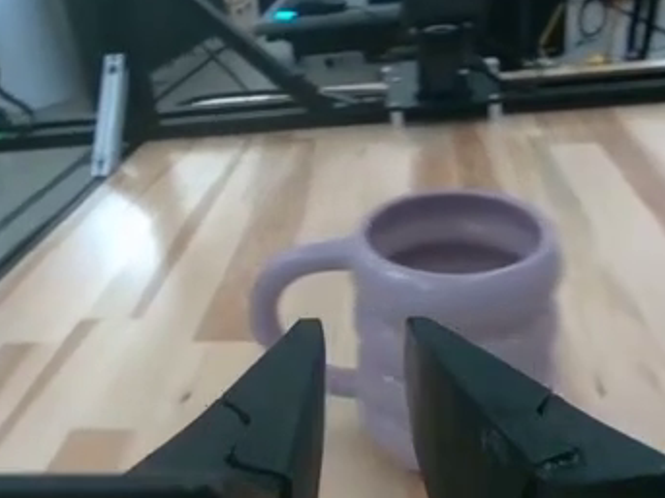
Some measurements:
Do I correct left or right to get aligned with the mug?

right

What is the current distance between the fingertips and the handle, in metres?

around 0.158 meters

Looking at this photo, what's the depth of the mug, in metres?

around 0.287 meters

